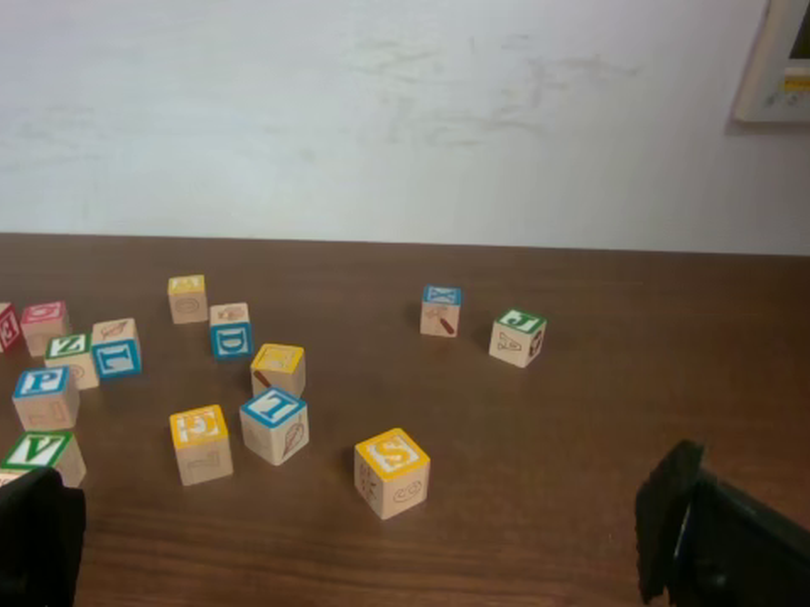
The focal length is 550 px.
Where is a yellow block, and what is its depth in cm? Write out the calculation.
Pixel: (394, 454)
Edges: (370, 464), (415, 444)
Size in pixels = sqrt((415 - 370)^2 + (464 - 444)^2) = 49 px
Physical size: about 2.8 cm
Distance from the camera = focal length * physical size / size in pixels = 550 * 2.8 / 49 = 31.4 cm
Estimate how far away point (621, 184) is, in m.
0.590
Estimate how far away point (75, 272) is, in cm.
57.6
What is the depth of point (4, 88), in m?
0.590
